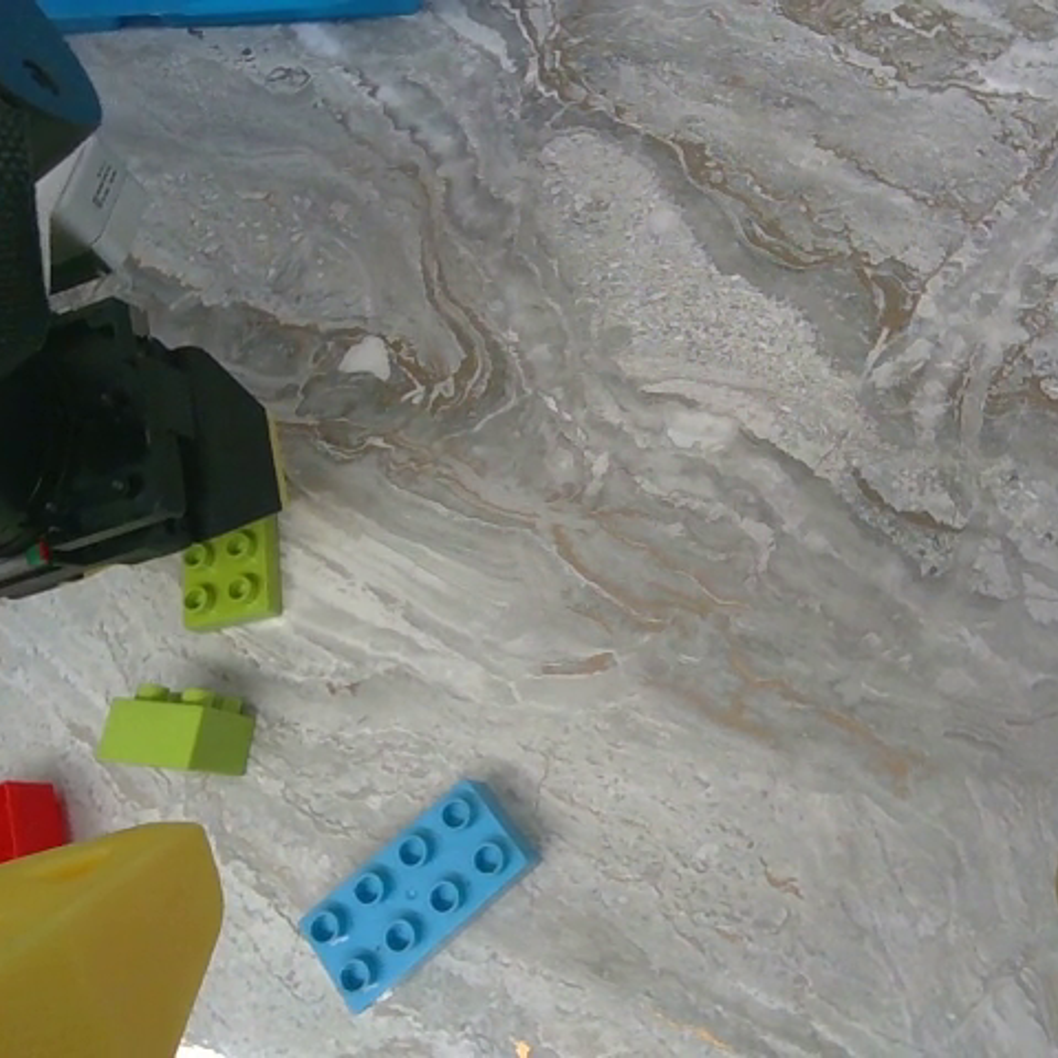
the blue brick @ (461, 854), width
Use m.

0.033 meters

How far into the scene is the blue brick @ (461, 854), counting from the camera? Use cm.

24.9 centimeters

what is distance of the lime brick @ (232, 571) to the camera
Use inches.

11.8 inches

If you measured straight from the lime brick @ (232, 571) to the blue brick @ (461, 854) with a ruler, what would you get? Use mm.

130 millimeters

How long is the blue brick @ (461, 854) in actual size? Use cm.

6.6 centimeters

